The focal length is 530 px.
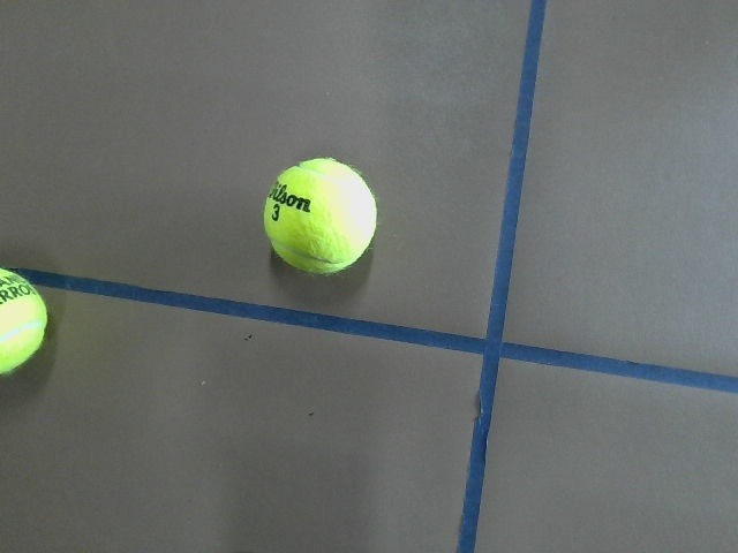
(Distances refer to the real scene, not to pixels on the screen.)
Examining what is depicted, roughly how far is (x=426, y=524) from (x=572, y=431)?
0.11 metres

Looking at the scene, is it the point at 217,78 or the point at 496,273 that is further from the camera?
the point at 217,78

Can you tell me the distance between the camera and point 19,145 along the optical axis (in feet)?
1.25

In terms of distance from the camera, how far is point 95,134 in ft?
1.24

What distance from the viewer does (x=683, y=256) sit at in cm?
34.6

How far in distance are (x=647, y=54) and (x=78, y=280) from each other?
1.374 ft

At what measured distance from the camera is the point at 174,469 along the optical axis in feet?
1.14

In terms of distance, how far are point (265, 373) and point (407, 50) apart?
0.797 feet

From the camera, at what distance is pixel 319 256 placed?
0.30 metres

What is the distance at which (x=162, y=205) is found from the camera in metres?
0.37

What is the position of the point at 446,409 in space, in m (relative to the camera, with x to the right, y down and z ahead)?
(0.049, 0.087, 0.343)

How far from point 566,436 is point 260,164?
271mm

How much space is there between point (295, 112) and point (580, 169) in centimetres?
19.8

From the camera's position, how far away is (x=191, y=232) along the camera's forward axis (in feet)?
1.20

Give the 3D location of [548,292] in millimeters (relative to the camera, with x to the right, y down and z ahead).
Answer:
(116, 11, 348)

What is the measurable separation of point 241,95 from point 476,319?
226mm

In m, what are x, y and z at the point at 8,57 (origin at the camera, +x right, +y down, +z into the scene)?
(-0.266, -0.160, 0.390)

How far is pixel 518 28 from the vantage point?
370 mm

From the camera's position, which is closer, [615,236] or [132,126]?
[615,236]

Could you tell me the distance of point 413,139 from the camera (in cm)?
36.5

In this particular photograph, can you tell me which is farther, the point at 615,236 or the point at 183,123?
the point at 183,123
